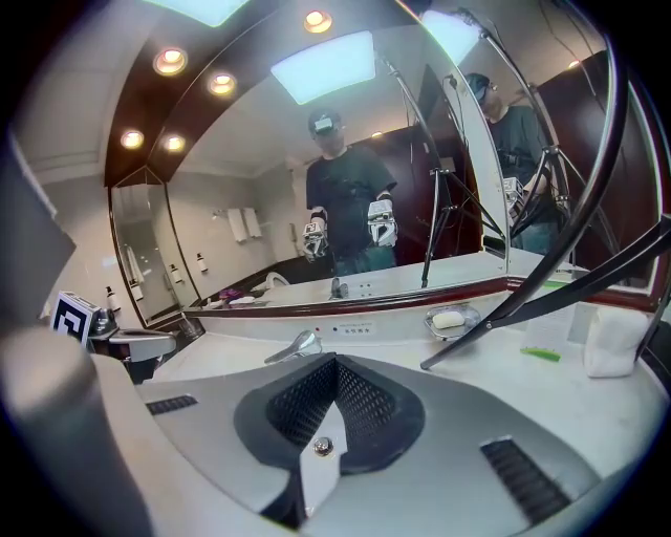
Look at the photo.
Query: What distance is pixel <234, 295> from the camera at?
A: 0.68 m B: 2.40 m C: 1.28 m
Result: C: 1.28 m
Query: Need depth of pixel <411, 175> from the camera.
A: 0.72 m B: 0.25 m C: 0.42 m D: 1.24 m
Result: D: 1.24 m
Query: Judging by depth only, is pixel <234, 307> nearer to the viewer than pixel <317, 212>?
A: No B: Yes
Result: B: Yes
Query: Of pixel <323, 325> and pixel <409, 174>, which is a longer way from the camera?
A: pixel <409, 174> B: pixel <323, 325>
Result: A: pixel <409, 174>
Query: Depth estimate for pixel <410, 186>, please.
A: 1.25 m B: 0.49 m C: 0.79 m
Result: A: 1.25 m
